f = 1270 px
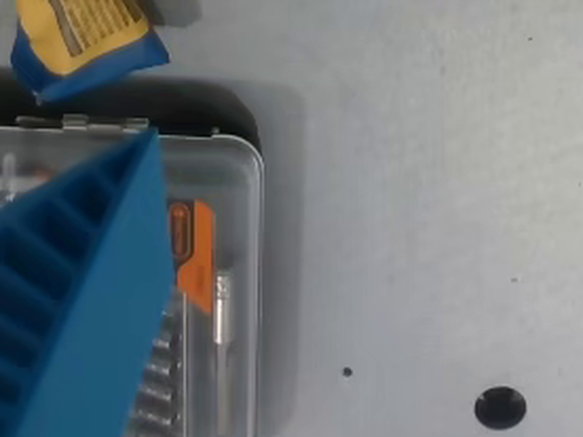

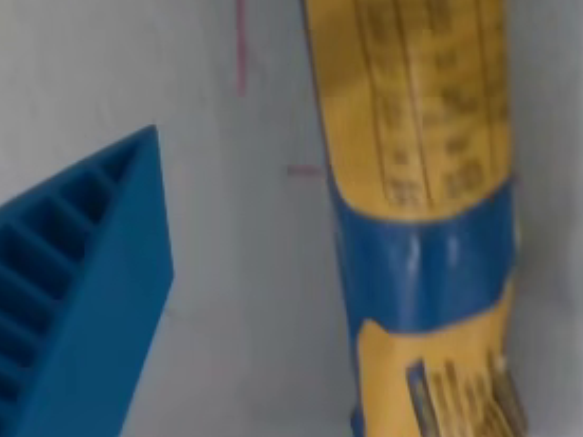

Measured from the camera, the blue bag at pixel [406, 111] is 19.7 cm away.
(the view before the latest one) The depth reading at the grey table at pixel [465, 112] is 39.2 cm.
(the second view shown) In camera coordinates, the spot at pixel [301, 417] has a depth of 26.9 cm.
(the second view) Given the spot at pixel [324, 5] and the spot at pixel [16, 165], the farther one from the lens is the spot at pixel [16, 165].
